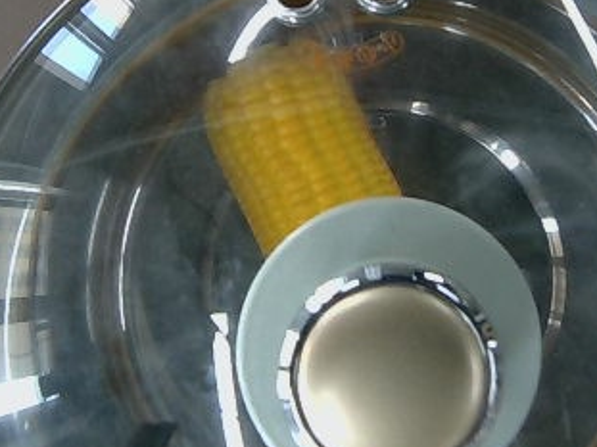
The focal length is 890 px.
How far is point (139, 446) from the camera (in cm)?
13.5
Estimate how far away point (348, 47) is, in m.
0.244
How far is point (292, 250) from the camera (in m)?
0.181
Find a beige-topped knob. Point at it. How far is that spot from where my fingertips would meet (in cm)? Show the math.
Where the fingertips would meet: pixel (447, 434), depth ≈ 16.0 cm
Beige-topped knob: pixel (396, 375), depth ≈ 16.6 cm
Ahead = object depth - fingertip depth = 16.6 - 16.0 = 0.6 cm
Right of the fingertips ≈ -0.9 cm
Down from the fingertips ≈ -0.9 cm
Distance = sqrt(ahead^2 + right^2 + down^2) = sqrt(0.6^2 + (-0.9)^2 + (-0.9)^2) = 1.4 cm
